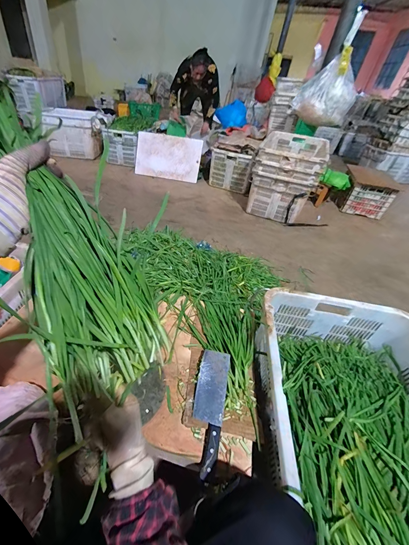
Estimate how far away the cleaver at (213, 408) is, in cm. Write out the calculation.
Opposite edges: (217, 351), (200, 478)
True span: about 30.1 cm
Span in the image = sqrt((217 - 200)^2 + (478 - 351)^2) = 128 px
Focal length: about 240 px
Distance from the camera = focal length * true span / span in the image = 240 * 30.1 / 128 = 56.4 cm
